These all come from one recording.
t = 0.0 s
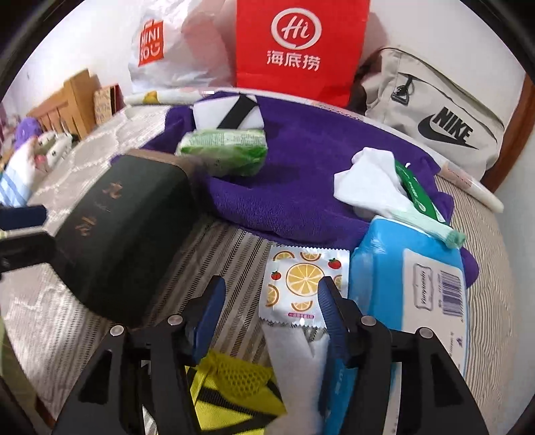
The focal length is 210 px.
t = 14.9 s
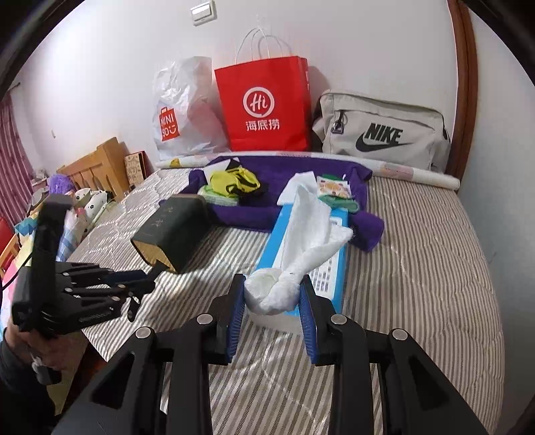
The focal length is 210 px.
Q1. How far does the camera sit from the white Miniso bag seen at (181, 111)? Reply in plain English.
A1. Measured from the camera, the white Miniso bag seen at (181, 111) is 465 millimetres away.

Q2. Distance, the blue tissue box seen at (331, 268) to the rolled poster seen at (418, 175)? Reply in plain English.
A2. The 3D distance between the blue tissue box seen at (331, 268) and the rolled poster seen at (418, 175) comes to 372 millimetres.

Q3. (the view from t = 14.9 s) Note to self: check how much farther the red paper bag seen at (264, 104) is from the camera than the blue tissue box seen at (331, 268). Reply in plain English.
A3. The range offset of the red paper bag seen at (264, 104) beyond the blue tissue box seen at (331, 268) is 266 millimetres.

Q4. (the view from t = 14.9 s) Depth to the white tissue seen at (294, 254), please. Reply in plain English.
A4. The image puts the white tissue seen at (294, 254) at a depth of 130 millimetres.

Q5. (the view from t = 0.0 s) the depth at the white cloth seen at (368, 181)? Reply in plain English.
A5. The distance between the lens and the white cloth seen at (368, 181) is 166 millimetres.

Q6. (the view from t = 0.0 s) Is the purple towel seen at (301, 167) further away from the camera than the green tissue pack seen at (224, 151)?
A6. yes

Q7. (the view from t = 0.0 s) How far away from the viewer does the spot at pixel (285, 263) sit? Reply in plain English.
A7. The distance from the camera to the spot at pixel (285, 263) is 163 millimetres.

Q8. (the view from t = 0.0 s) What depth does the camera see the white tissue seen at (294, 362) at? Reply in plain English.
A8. Measured from the camera, the white tissue seen at (294, 362) is 120 millimetres away.

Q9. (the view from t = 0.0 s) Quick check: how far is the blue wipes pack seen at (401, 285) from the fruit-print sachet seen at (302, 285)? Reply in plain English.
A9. Measured point to point, the blue wipes pack seen at (401, 285) and the fruit-print sachet seen at (302, 285) are 76 millimetres apart.

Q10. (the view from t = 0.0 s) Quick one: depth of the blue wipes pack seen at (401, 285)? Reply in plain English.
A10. The image puts the blue wipes pack seen at (401, 285) at a depth of 94 millimetres.

